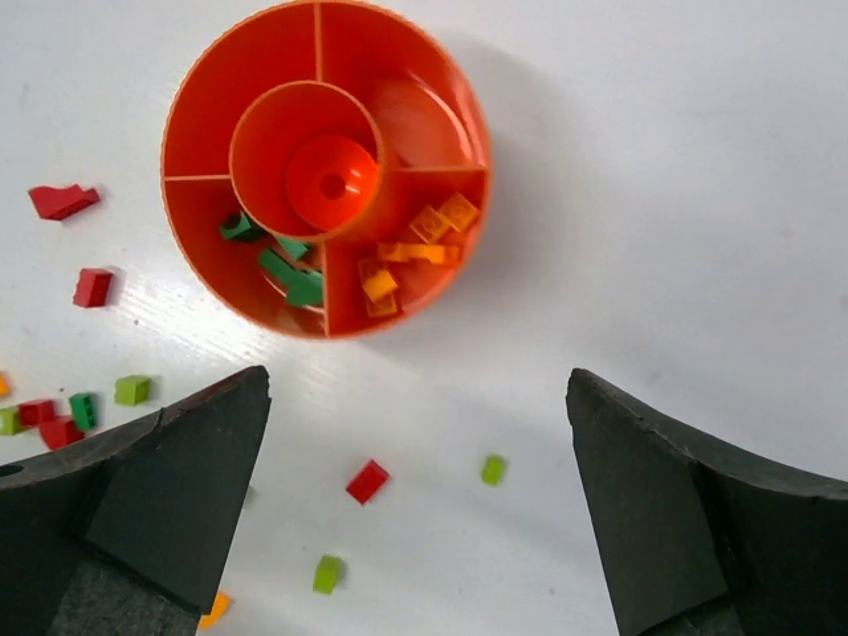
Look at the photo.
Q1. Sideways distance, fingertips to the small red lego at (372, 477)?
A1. 3 centimetres left

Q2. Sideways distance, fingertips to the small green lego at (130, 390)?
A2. 19 centimetres left

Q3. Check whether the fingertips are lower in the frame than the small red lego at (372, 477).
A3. no

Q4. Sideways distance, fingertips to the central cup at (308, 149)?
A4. 6 centimetres left

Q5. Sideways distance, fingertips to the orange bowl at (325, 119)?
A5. 5 centimetres left

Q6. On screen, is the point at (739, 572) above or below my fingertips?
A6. below

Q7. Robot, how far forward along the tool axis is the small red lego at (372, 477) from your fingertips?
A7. 5 centimetres

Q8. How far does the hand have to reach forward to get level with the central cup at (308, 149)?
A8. 15 centimetres

